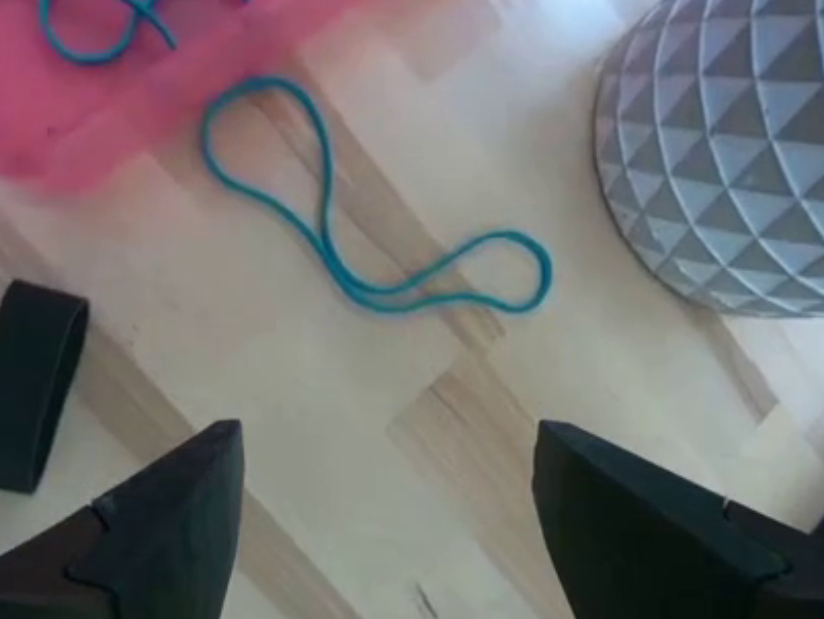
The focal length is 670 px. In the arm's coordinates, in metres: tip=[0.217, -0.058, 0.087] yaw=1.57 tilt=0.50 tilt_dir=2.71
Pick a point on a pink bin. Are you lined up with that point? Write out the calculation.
Pink bin: pixel (48, 119)
Going straight down, the gripper lands at: (298, 431)
Error right in the image: about -0.077 m
Error up in the image: about 0.093 m
Image right, in the arm's axes = (cos(yaw), sin(yaw)) = (cos(1.57), sin(1.57)) = (0.001, 1.000)
Image up, in the arm's axes = (-sin(yaw), cos(yaw)) = (-1.000, 0.001)
Move = error right * image right + error up * image up = -0.077 * (0.001, 1.000) + 0.093 * (-1.000, 0.001) = (-0.093, -0.077) m
New position = tip + move = (0.217, -0.058) + (-0.093, -0.077) = (0.124, -0.135) m
Length of the move = sqrt((-0.093)^2 + (-0.077)^2) = 0.121 m
Lined up (within 0.02 m)? 0.121 >= 0.02, so no
